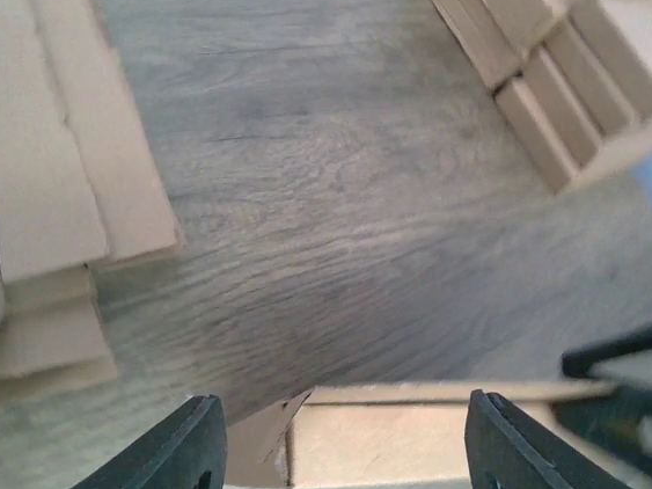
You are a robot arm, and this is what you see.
The estimated depth of the spot at (64, 351) from the camera is 235 millimeters.
The camera is separated from the spot at (436, 425) by 192 millimeters.
The z-distance from the camera to the spot at (41, 48) is 335 millimeters.
distance from the spot at (397, 380) to the spot at (436, 425) is roughly 149 millimeters
From the viewpoint of this photo, the spot at (407, 86) is 487 millimeters away.
Depth comparison of the spot at (11, 281) and the spot at (203, 92): the farther is the spot at (203, 92).
The spot at (41, 48) and the spot at (407, 86) sit about 330 millimeters from each other.
From where the picture was taken, the spot at (397, 380) is about 339 millimeters away.
